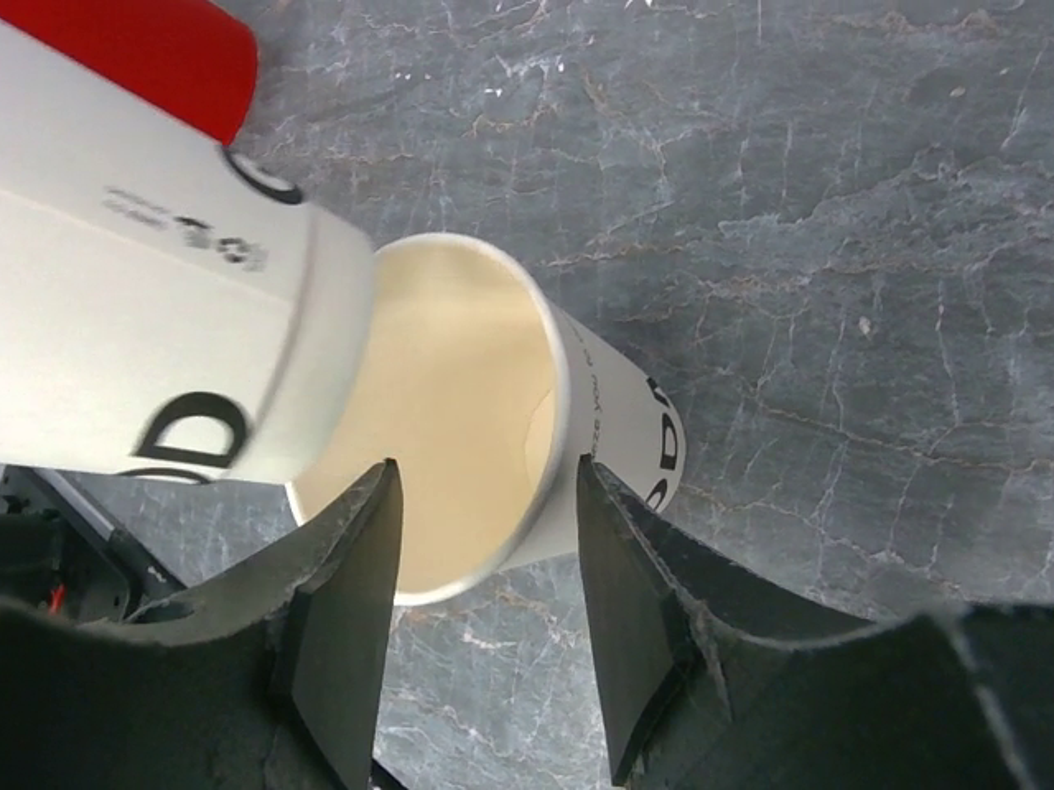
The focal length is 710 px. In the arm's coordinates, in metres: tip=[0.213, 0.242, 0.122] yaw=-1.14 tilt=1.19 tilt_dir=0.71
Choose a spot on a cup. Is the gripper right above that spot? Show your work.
Cup: at (496, 394)
Going straight down, the gripper lands at: (536, 484)
Gap right in the picture ≈ -0.039 m
Gap up in the picture ≈ 0.033 m
Picture right, in the arm's axes = (cos(yaw), sin(yaw)) = (cos(-1.14), sin(-1.14)) = (0.418, -0.909)
Picture up, in the arm's axes = (-sin(yaw), cos(yaw)) = (0.909, 0.418)
Move = gap right × picture right + gap up × picture up = -0.039 × (0.418, -0.909) + 0.033 × (0.909, 0.418) = (0.014, 0.049) m
Target = tip + move = (0.213, 0.242) + (0.014, 0.049) = (0.227, 0.291) m
Length of the move = √(0.014² + 0.049²) = 0.051 m
Lined up (within 0.02 m)? 0.051 ≥ 0.02, so no
